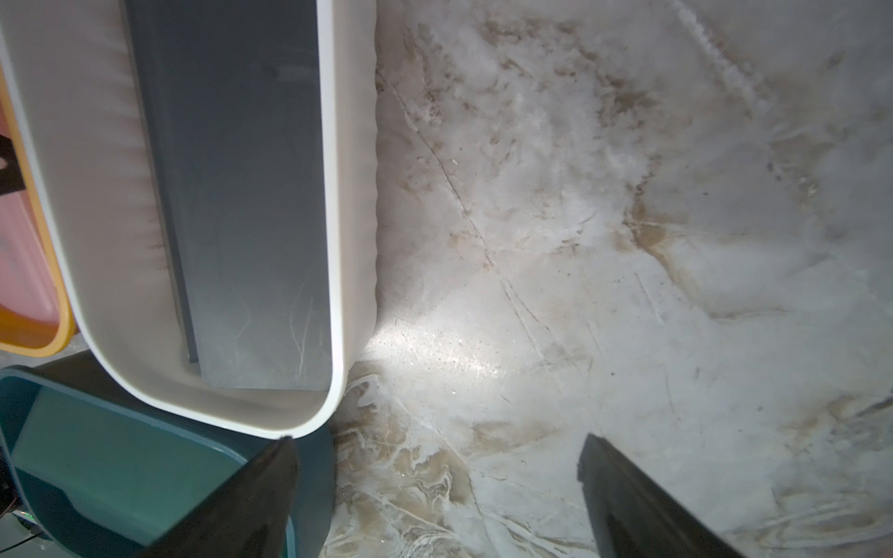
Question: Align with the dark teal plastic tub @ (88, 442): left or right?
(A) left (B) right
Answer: (A)

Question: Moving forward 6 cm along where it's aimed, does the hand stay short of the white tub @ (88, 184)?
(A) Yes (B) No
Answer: (A)

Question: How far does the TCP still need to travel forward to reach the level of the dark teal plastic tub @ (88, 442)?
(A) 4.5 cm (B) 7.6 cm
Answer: (B)

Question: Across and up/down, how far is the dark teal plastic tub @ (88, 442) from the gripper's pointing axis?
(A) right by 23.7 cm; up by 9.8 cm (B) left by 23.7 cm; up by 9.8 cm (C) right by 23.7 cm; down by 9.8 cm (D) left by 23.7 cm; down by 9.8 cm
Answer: (D)

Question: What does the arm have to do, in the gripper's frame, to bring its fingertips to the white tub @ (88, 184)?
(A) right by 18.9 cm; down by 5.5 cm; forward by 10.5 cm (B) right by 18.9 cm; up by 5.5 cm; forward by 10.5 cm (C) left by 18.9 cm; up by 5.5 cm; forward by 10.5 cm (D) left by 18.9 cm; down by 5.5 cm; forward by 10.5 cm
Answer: (C)

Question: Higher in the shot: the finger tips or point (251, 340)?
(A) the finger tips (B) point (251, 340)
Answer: (B)

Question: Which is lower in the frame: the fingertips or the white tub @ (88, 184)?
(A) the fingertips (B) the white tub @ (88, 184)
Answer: (A)

